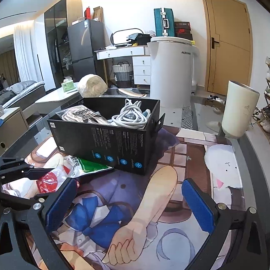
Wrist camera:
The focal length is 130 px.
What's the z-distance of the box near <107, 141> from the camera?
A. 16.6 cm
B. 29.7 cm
A
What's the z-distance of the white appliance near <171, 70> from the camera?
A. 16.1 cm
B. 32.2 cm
B
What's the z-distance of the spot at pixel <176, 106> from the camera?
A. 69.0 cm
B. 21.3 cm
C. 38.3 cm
C
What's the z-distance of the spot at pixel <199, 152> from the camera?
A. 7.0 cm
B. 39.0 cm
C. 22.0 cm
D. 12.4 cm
C
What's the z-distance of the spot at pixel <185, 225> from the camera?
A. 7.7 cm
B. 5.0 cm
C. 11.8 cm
C
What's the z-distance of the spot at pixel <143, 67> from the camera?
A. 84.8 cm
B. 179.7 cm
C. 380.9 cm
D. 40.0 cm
B
